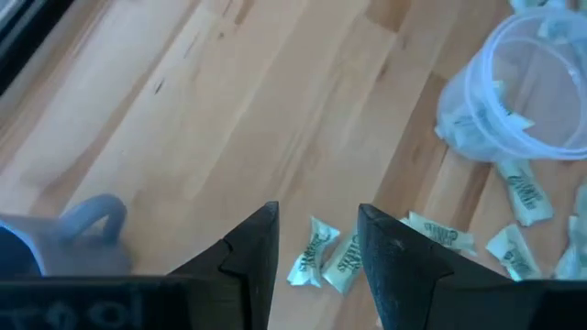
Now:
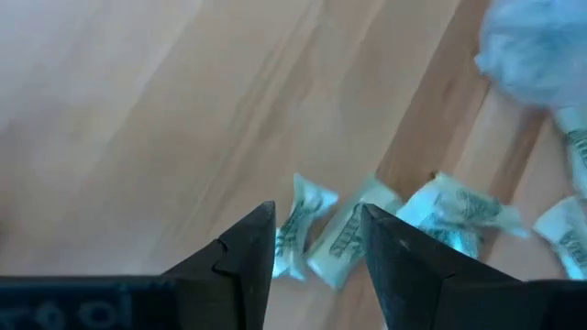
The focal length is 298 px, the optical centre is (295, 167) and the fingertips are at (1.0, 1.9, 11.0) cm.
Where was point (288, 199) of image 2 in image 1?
[308, 233]
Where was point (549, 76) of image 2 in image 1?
[490, 139]
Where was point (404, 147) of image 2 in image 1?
[386, 194]
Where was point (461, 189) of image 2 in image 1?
[428, 222]
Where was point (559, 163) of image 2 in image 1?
[503, 201]
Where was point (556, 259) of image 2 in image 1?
[505, 271]
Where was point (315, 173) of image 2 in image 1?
[325, 215]
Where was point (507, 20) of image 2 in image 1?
[454, 102]
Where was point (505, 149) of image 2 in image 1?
[461, 193]
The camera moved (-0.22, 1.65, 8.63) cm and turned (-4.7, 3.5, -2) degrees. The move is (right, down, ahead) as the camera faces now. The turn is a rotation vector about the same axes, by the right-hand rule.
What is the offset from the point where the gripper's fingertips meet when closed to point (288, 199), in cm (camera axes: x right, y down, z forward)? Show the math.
In image 1: (308, 233)
Lens distortion: small
Without the rotation = (308, 233) rotated by (4.7, -3.5, 2) degrees = (288, 208)
Disparity in y = 208 - 199 = 9 px, too small to triangulate
Estimated depth: about 16.2 cm
Right of the camera = (x - centre x) * depth / focal length = (288 - 295) * 16.2 / 298 = -0.4 cm
Down from the camera = (y - centre y) * depth / focal length = (199 - 167) * 16.2 / 298 = 1.7 cm
From the fingertips = (right, down, depth) - fingertips = (-0.4, 1.7, 16.2) - (1.0, 1.9, 11.0) = (-1.4, -0.2, 5.2) cm
Between the fingers? no
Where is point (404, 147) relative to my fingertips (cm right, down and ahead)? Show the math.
In image 1: (386, 194)
Lens distortion: small
Without the rotation = (386, 194) rotated by (4.7, -3.5, 2) degrees = (366, 172)
Disparity in x = 366 - 404 = -38 px
Pixels from centre = 366 - 295 = 71 px
Depth = (focal length * move right - pixels from centre * move ahead) / disparity = (298 * (-0.22) - 71 * 8.63) / (-38) = (-65.56 - 612.73) / (-38) = -678.29 / (-38) = 17.8 cm
Right of the camera = (x - centre x) * depth / focal length = (404 - 295) * 17.8 / 298 = 6.5 cm
Down from the camera = (y - centre y) * depth / focal length = (147 - 167) * 17.8 / 298 = -1.2 cm
From the fingertips = (right, down, depth) - fingertips = (6.5, -1.2, 17.8) - (1.0, 1.9, 11.0) = (5.5, -3.1, 6.8) cm
Between the fingers? no
